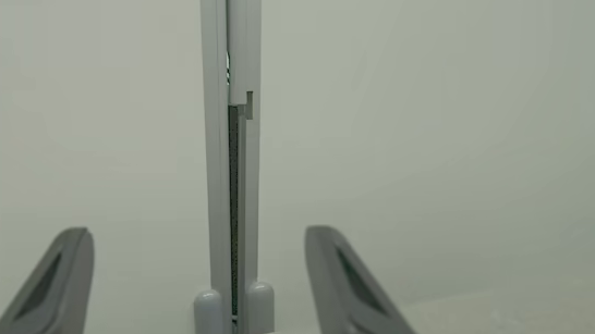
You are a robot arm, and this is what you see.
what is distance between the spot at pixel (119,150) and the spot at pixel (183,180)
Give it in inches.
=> I'd say 3 inches.
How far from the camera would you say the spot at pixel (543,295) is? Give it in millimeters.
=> Somewhere near 481 millimeters.
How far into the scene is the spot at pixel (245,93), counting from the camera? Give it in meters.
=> Roughly 0.66 meters.
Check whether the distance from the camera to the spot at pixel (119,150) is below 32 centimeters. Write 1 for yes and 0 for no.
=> 0
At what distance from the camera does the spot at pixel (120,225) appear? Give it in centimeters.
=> Somewhere near 63 centimeters.
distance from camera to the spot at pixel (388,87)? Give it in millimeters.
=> The depth is 736 millimeters.
